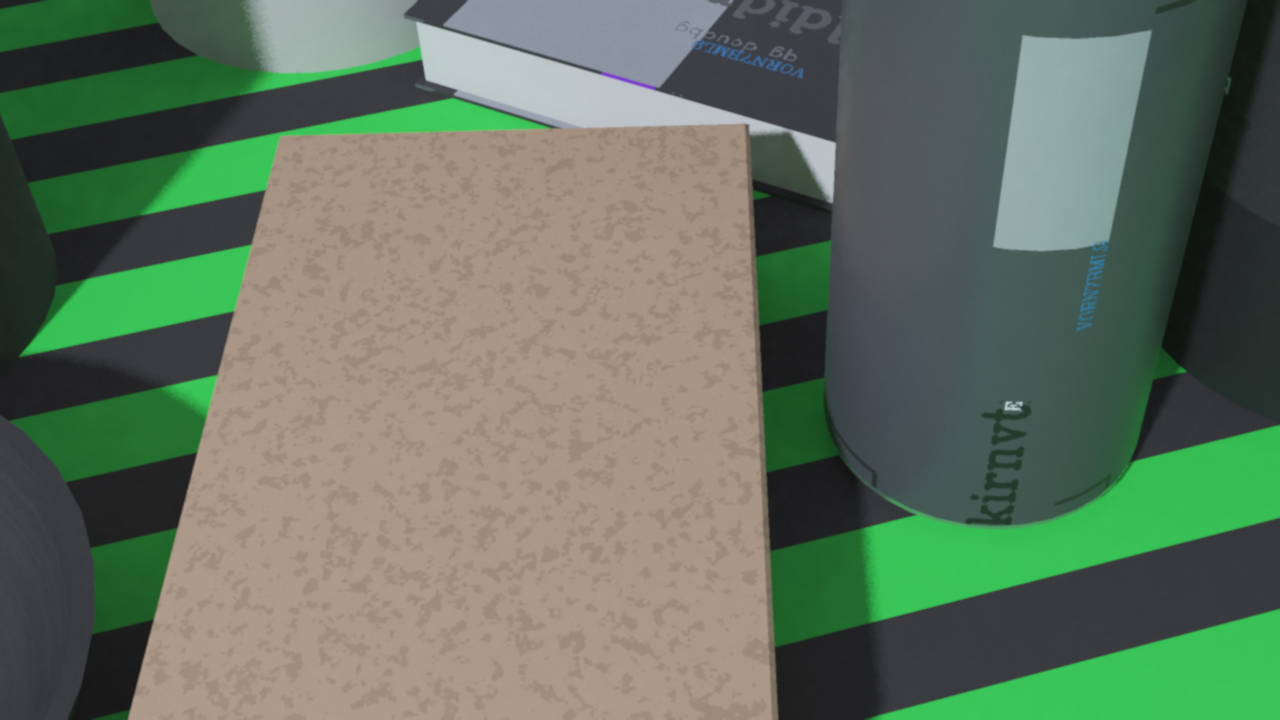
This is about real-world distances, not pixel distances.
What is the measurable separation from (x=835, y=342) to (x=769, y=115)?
0.071 m

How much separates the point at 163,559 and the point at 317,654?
6.5cm

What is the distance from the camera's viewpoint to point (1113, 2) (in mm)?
201

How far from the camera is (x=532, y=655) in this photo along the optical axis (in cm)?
22.6

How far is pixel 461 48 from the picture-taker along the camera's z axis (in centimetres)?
35.7

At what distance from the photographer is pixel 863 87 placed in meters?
0.230

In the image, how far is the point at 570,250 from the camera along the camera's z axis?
11.09 inches

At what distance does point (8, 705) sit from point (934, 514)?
0.475 feet

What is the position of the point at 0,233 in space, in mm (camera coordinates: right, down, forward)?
(-115, -23, 304)

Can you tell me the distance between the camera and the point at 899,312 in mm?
248

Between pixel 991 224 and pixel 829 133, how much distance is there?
9.8 cm

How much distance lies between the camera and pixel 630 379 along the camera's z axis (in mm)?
260

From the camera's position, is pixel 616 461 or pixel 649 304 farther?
pixel 649 304

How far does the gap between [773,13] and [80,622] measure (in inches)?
7.47

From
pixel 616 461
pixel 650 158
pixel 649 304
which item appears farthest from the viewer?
pixel 650 158

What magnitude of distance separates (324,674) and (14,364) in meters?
0.123

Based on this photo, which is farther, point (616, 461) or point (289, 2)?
point (289, 2)

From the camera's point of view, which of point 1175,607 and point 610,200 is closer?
point 1175,607

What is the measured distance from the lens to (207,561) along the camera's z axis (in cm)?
23.9

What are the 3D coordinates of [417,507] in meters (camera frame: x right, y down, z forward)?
(-0.032, 0.021, 0.245)

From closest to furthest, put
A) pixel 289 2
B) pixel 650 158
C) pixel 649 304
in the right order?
pixel 649 304 → pixel 650 158 → pixel 289 2

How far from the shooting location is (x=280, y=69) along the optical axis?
37.4 centimetres

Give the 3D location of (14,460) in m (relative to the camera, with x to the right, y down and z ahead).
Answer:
(-0.095, 0.015, 0.257)
